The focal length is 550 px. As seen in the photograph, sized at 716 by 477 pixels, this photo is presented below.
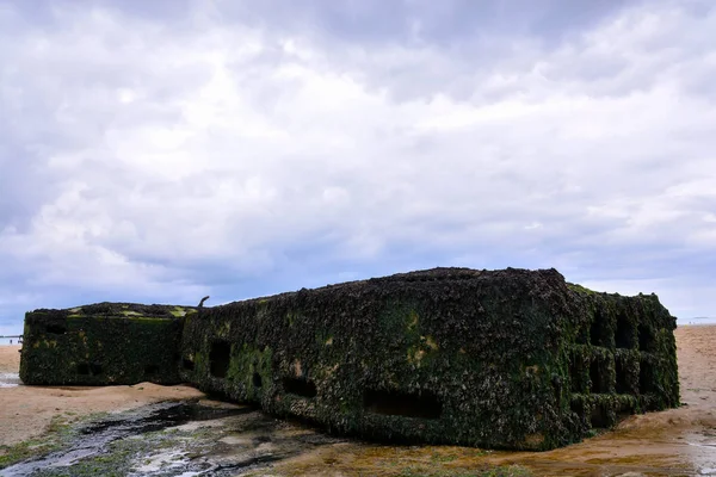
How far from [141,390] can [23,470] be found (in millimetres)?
9954

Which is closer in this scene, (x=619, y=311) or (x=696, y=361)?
(x=619, y=311)

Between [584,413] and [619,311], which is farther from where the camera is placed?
[619,311]

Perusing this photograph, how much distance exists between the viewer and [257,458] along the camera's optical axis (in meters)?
8.30

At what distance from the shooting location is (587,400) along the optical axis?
30.5 ft

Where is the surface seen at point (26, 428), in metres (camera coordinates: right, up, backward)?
(-6.72, -3.86, -11.09)

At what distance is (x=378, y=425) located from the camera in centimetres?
932

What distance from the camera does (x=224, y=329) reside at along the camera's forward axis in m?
16.4

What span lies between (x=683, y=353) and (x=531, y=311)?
2358 centimetres

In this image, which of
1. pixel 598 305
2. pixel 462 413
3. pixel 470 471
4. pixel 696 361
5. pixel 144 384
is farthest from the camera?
pixel 696 361

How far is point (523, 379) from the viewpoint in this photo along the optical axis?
8.23 m

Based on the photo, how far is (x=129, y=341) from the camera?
20.4m

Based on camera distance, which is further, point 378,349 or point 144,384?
point 144,384

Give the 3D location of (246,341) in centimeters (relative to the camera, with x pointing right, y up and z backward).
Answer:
(-301, -279, -1476)

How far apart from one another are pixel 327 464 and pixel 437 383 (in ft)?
7.26

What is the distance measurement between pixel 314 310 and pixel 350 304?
1308 millimetres

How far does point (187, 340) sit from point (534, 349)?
14.3m

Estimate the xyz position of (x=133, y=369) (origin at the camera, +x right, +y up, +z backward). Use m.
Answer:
(-8.32, -4.83, -20.22)

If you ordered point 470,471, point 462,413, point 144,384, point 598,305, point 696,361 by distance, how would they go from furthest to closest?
point 696,361
point 144,384
point 598,305
point 462,413
point 470,471

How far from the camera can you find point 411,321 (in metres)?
9.39

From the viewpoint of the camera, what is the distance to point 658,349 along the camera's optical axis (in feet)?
41.5

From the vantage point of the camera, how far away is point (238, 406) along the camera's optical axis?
14.6 metres

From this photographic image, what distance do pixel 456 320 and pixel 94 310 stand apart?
17650 mm
